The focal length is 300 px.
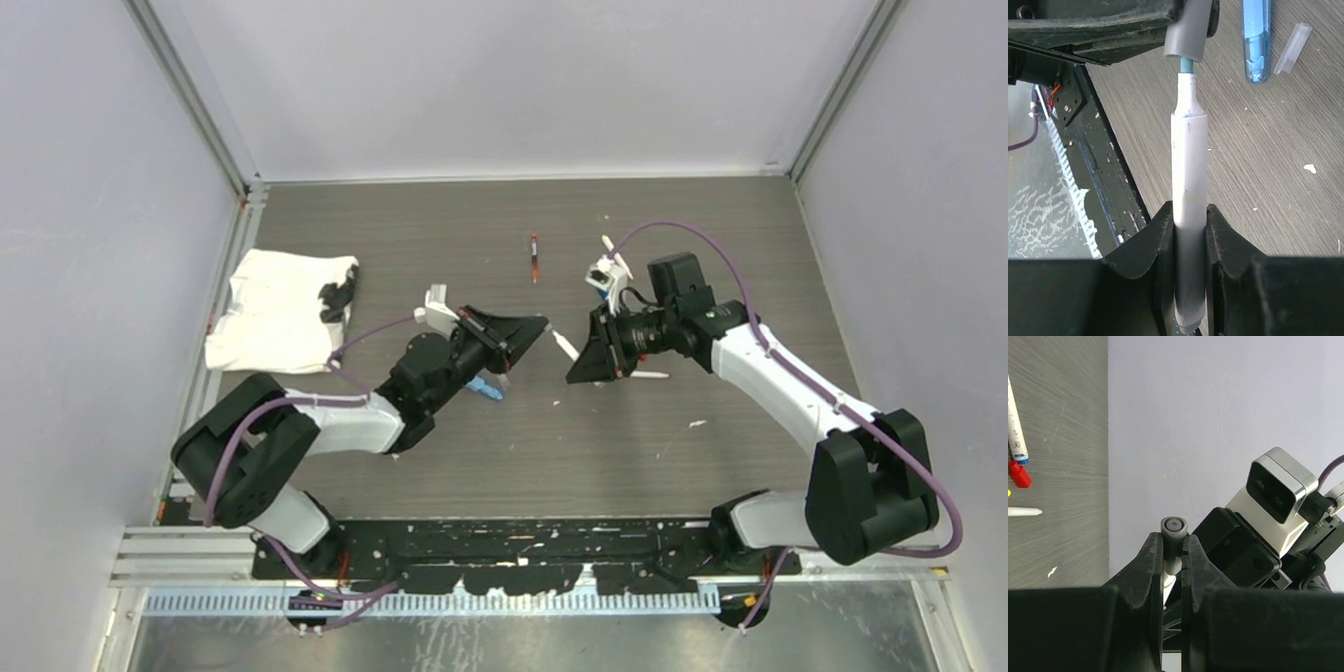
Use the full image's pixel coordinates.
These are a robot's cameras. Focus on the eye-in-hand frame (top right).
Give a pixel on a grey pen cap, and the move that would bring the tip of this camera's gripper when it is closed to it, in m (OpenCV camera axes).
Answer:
(1187, 31), offset (-0.003, -0.060, -0.060)

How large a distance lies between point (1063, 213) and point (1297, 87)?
40.2 cm

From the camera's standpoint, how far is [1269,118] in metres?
0.27

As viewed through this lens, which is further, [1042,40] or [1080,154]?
[1080,154]

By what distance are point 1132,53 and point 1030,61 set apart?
0.39 m

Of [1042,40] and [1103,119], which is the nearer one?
[1042,40]

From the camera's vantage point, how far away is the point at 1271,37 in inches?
10.52

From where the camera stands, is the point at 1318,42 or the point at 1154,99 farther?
the point at 1154,99

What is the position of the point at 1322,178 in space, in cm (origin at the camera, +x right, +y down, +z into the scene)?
(11.9, 0.8, 23.7)

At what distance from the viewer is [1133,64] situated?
1.296 ft

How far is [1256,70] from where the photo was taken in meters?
0.27

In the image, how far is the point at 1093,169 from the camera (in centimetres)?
44.9

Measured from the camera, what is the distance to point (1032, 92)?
0.57m

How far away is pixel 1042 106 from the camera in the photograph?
0.55 meters

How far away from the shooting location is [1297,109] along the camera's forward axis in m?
0.25

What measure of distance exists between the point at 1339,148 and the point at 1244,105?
3.74 inches

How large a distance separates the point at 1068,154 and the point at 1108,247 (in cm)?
16.8

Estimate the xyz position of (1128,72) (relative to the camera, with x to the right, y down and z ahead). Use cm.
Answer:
(-6.1, -12.5, 40.1)
